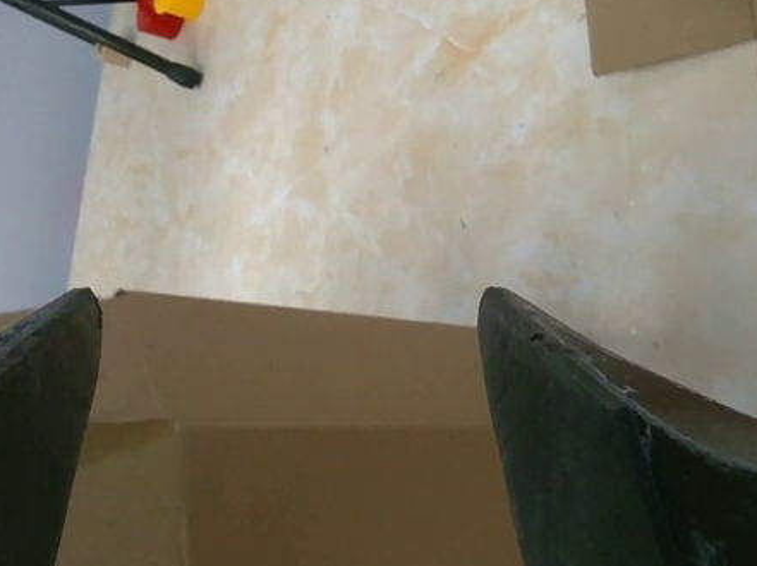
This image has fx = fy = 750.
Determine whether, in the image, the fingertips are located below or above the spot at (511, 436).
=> above
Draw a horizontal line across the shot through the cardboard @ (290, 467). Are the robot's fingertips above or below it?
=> above
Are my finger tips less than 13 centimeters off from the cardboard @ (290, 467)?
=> yes
